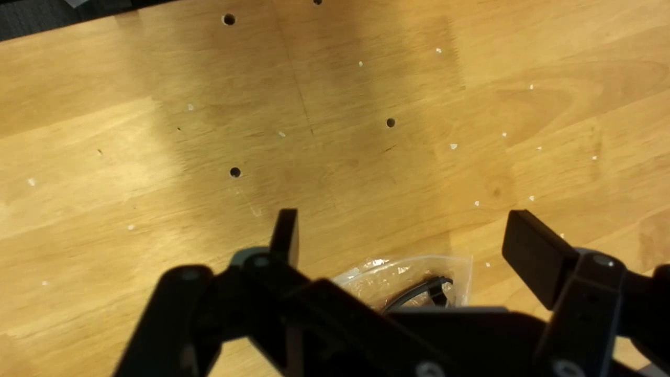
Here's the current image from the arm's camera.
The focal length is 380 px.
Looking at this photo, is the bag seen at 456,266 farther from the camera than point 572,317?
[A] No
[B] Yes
[B]

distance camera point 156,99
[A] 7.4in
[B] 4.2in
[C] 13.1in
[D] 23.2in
[C]

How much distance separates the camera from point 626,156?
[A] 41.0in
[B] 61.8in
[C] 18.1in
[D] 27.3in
[C]

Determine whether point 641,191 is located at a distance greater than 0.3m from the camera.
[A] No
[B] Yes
[B]

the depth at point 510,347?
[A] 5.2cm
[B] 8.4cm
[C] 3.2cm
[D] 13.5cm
[B]

